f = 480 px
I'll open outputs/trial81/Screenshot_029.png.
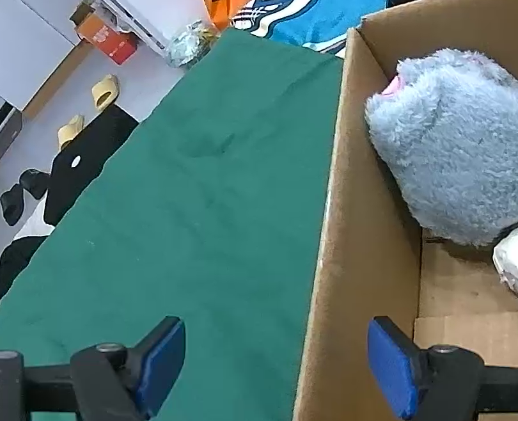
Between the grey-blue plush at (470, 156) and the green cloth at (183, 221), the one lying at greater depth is the green cloth.
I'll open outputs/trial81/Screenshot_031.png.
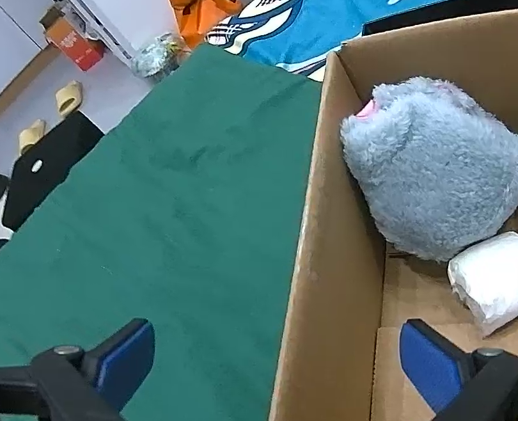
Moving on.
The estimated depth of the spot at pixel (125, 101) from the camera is 149.2 centimetres.
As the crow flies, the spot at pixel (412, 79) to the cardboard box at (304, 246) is 11.5 centimetres.
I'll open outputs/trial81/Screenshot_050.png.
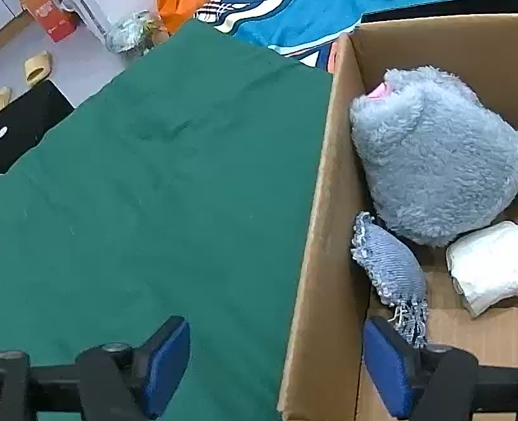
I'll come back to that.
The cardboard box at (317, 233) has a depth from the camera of 16.7 centimetres.
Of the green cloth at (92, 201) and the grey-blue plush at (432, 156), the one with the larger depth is the green cloth.
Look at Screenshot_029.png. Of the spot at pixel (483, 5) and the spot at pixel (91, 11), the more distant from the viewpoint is the spot at pixel (91, 11).
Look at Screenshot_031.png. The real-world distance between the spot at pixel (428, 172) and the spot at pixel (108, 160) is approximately 37.8 centimetres.
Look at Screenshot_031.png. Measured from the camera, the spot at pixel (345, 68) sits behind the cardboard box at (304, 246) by 6.3 centimetres.
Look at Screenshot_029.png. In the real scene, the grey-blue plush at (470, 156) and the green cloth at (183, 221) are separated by 26.6 centimetres, point to point.
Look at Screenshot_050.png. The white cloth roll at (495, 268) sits 19.1 centimetres from the camera.
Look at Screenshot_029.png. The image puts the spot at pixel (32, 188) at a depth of 172.0 centimetres.
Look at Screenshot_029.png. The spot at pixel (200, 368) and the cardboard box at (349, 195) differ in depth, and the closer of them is the cardboard box at (349, 195).
